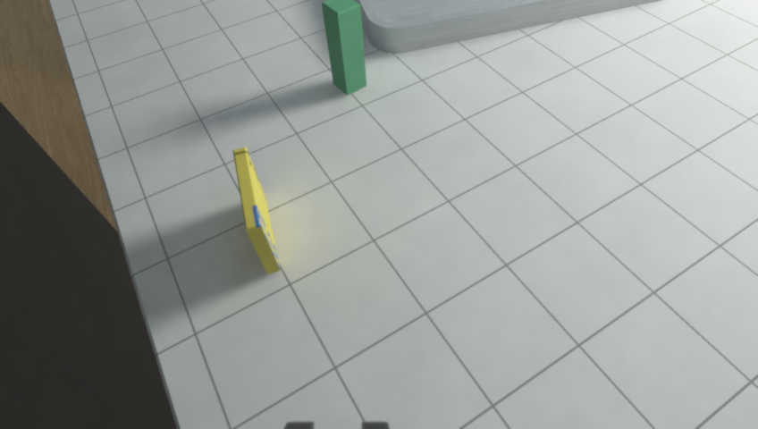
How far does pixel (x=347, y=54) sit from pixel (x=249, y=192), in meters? 0.14
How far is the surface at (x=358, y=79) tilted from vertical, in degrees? 0
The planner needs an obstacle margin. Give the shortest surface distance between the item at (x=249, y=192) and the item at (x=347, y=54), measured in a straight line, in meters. 0.11
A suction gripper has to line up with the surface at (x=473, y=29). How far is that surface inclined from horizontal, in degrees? 90
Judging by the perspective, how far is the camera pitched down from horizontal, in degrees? 53
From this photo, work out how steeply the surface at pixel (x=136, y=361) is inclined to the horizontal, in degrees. 90
